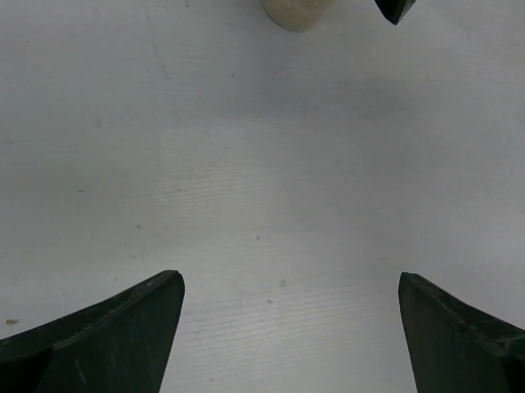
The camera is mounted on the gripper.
After a 40 centimetres push forward along its pointing axis, is the end effector still shy of the bottle? Return a boolean.
false
